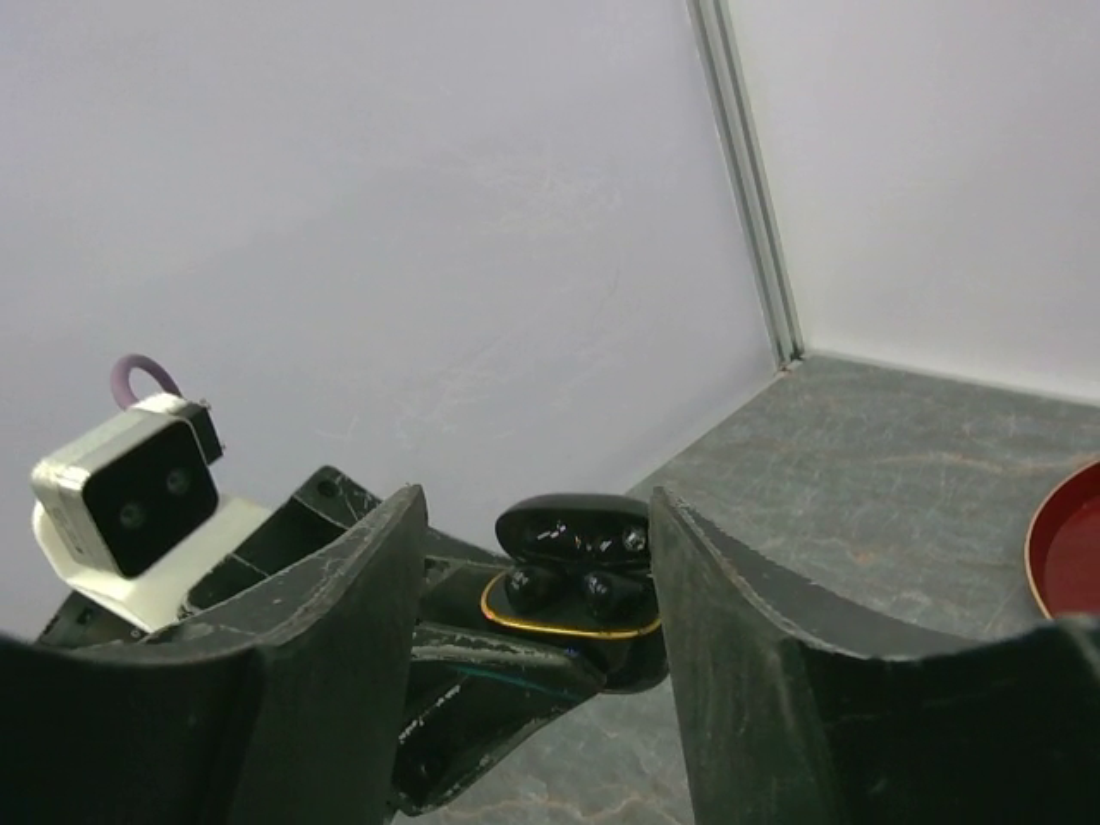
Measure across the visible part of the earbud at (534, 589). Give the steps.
Real size ≈ 1.6 cm
Endpoints: (506, 589), (564, 589)
Size in the image = 564 - 506 = 58 px
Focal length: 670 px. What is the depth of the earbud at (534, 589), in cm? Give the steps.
Depth = focal length * real size / size in the image = 670 * 1.6 / 58 = 18.5 cm
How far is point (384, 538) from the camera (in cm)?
11.3
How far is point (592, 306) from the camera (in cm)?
76.4
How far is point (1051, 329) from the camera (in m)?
0.630
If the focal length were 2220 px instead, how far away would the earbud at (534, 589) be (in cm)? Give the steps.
Depth = focal length * real size / size in the image = 2220 * 1.6 / 58 = 61.2 cm
